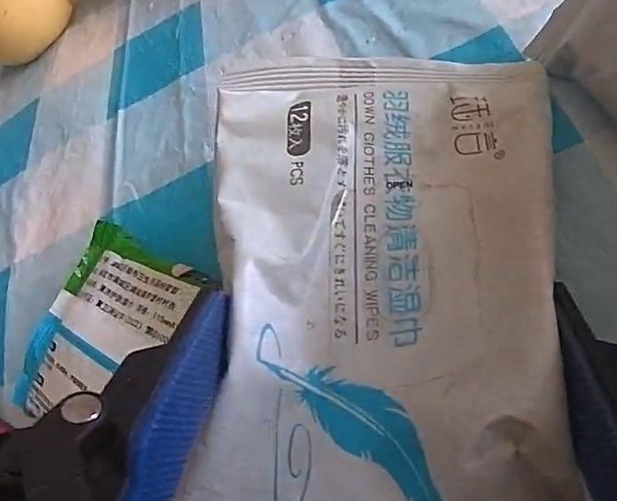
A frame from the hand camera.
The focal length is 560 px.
Question: How far is the point at (482, 412) to the pears @ (14, 0)?
Answer: As the crow flies, the point at (482, 412) to the pears @ (14, 0) is 32.7cm.

Question: Is the pears @ (14, 0) located more distant from the camera compared to the point at (482, 412)?
Answer: yep

Question: How far does the point at (565, 36) lie from the point of view of this shot?
Answer: In this image, the depth of the point at (565, 36) is roughly 14.2cm.

Question: Looking at this photo, what's the depth of the point at (48, 434)?
Answer: The range from the camera to the point at (48, 434) is 7.5cm.

